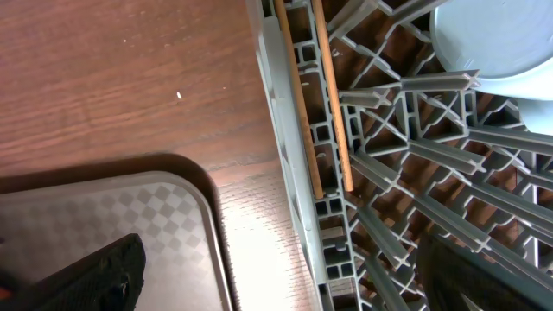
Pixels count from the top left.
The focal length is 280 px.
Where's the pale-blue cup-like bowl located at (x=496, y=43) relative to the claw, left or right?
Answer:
right
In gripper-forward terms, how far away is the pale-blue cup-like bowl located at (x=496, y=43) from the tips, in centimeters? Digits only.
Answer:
9.9
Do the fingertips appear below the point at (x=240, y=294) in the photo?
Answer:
no
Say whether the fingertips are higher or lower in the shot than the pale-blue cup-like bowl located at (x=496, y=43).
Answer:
lower
